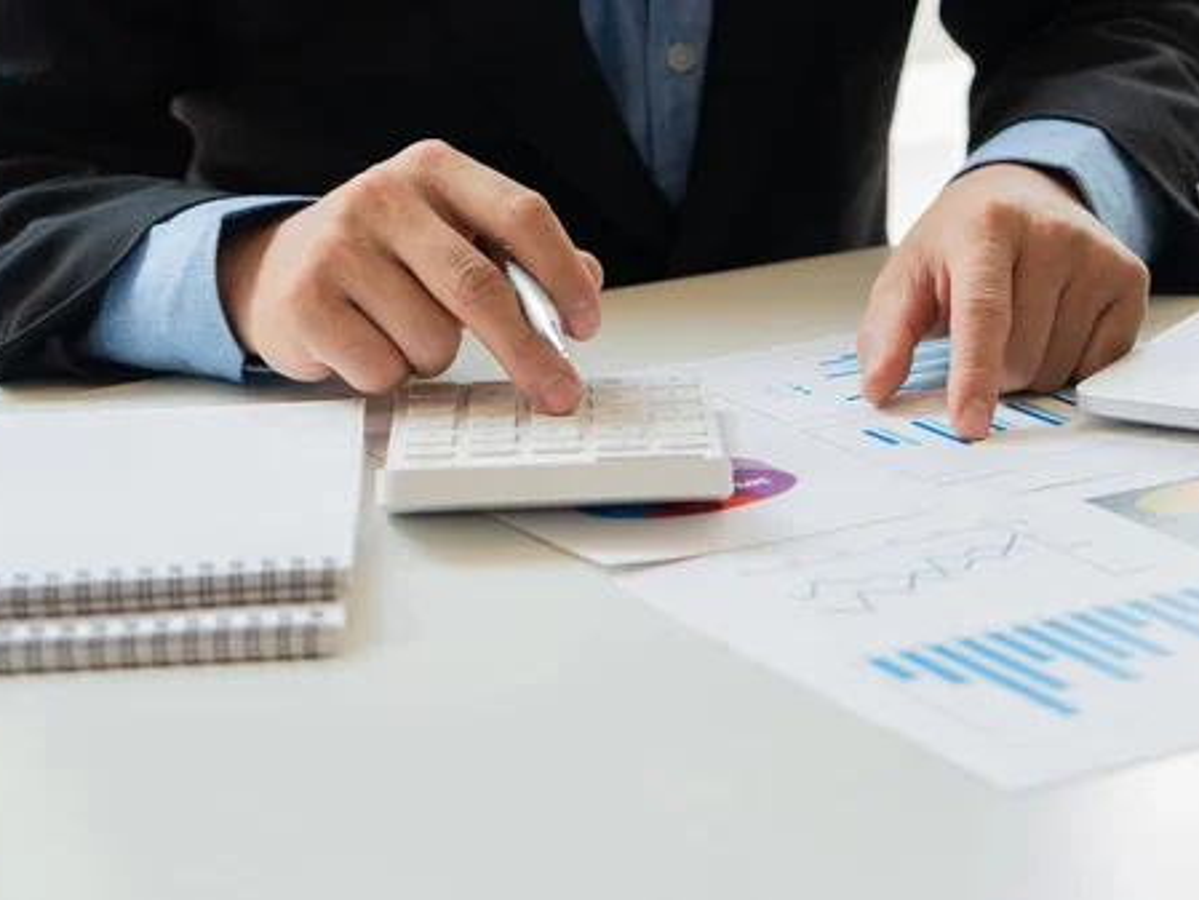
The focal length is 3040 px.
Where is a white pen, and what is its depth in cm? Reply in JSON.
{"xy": [538, 305], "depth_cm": 118.7}
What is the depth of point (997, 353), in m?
1.23
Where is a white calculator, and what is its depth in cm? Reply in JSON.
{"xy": [551, 447], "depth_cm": 111.9}
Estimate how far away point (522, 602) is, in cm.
103.7
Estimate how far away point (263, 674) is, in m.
0.99
